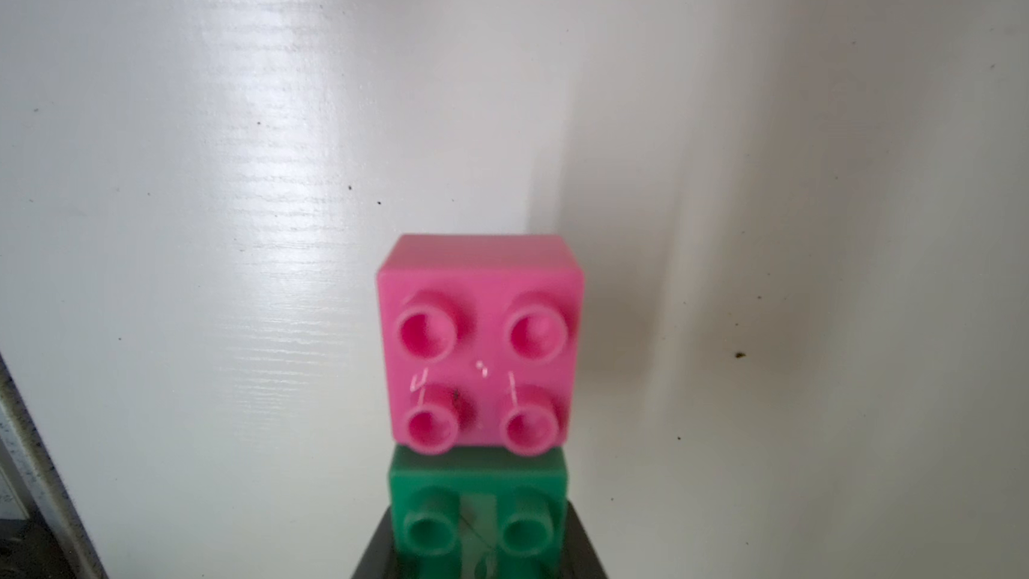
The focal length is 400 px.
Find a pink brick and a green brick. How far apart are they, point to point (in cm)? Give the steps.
Pink brick: pixel (481, 298), depth ≈ 6.8 cm
Green brick: pixel (476, 501), depth ≈ 7.4 cm
Difference in the image plane ≈ 3.5 cm
Depth difference = 7.4 - 6.8 = 0.6 cm
Total distance = √(difference in the image plane² + depth difference²) = √(3.5² + 0.6²) = 3.6 cm
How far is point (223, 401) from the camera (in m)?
0.187
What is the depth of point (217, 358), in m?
0.178
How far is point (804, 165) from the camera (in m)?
0.148
